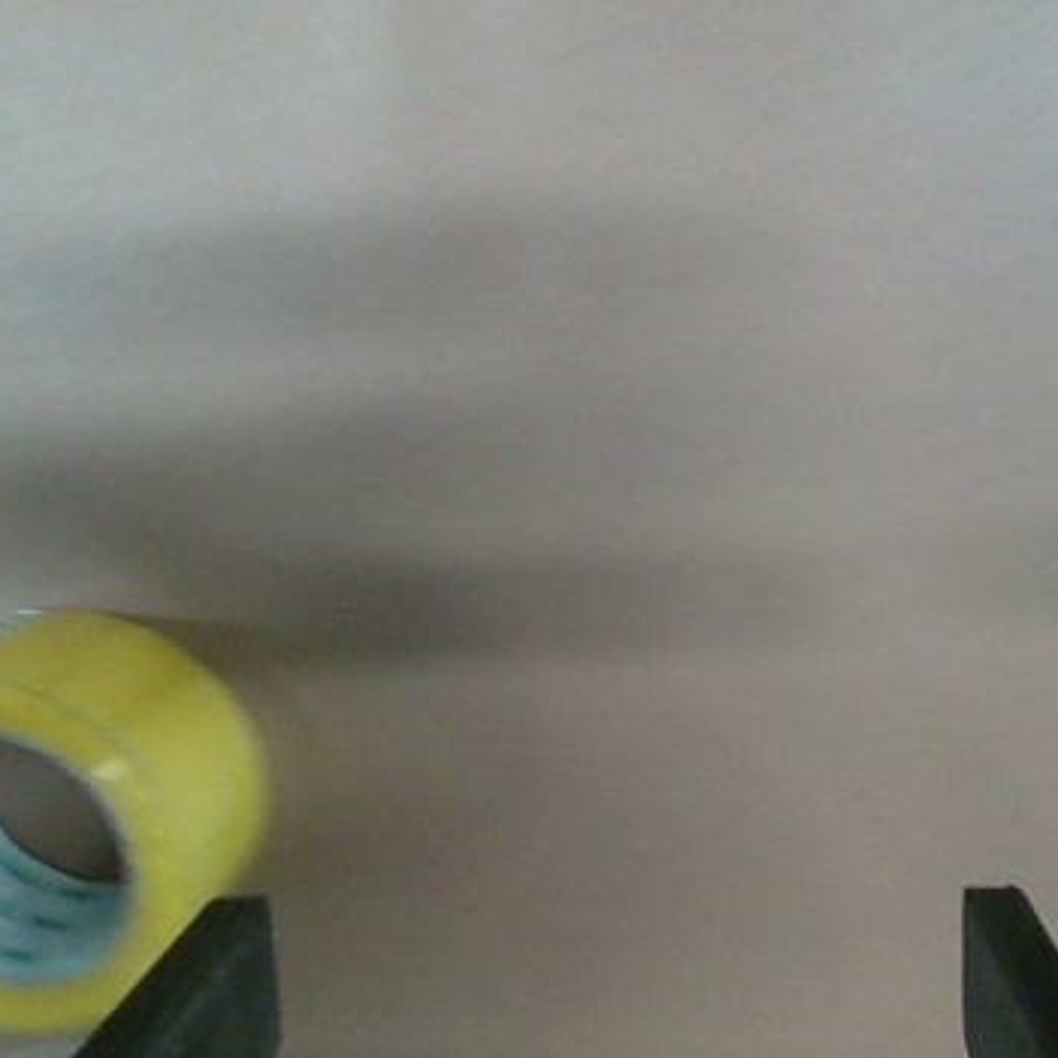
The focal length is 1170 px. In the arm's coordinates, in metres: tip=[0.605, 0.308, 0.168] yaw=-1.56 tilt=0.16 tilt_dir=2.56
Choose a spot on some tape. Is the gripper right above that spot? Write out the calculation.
Tape: at (13, 944)
Spot straight below the gripper: (710, 548)
Offset right in the image: about -0.195 m
Offset up in the image: about -0.107 m
Image right, in the arm's axes = (cos(yaw), sin(yaw)) = (cos(-1.56), sin(-1.56)) = (0.011, -1.000)
Image up, in the arm's axes = (-sin(yaw), cos(yaw)) = (1.000, 0.011)
Move = offset right * image right + offset up * image up = -0.195 * (0.011, -1.000) + (-0.107) * (1.000, 0.011) = (-0.109, 0.194) m
Goal = tip + move = (0.605, 0.308) + (-0.109, 0.194) = (0.496, 0.502) m
Length of the move = sqrt((-0.109)^2 + 0.194^2) = 0.223 m
Lined up (within 0.02 m)? 0.223 >= 0.02, so no
